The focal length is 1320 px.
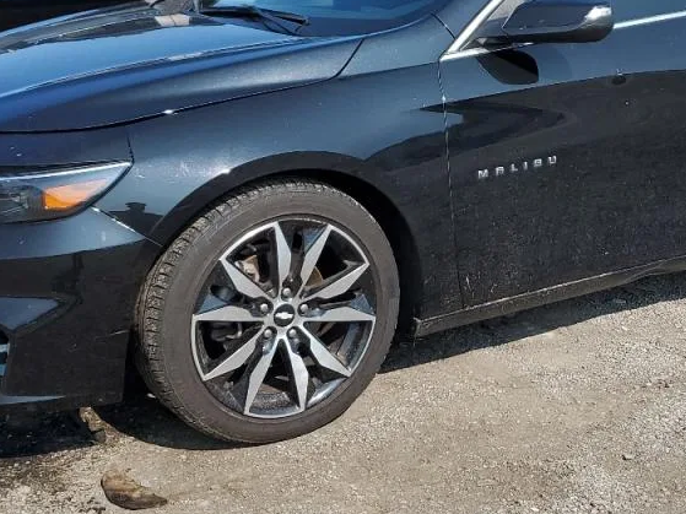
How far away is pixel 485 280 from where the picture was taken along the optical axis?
4127 millimetres

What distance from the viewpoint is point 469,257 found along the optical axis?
407cm

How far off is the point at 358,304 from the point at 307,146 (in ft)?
1.69

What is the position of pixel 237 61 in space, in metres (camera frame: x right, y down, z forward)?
(-0.31, -0.57, 3.90)

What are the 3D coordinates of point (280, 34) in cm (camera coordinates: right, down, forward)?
(-20, -70, 419)

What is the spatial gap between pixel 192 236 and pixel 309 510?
804mm

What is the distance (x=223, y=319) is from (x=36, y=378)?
52cm

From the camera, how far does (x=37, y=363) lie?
3.62 meters

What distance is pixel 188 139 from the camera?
364 cm

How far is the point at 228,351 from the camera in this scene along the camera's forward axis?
3812 mm

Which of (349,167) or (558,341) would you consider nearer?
(349,167)

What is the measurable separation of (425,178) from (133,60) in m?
0.95

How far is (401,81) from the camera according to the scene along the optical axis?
3.93 m

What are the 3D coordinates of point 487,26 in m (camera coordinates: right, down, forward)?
(0.45, -0.72, 4.06)

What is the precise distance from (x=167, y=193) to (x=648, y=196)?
5.46 ft

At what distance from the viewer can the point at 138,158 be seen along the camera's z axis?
360 centimetres

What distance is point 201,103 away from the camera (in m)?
3.72

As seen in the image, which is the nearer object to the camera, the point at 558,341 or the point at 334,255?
the point at 334,255

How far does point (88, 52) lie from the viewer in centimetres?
423

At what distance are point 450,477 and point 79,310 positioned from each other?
3.64ft
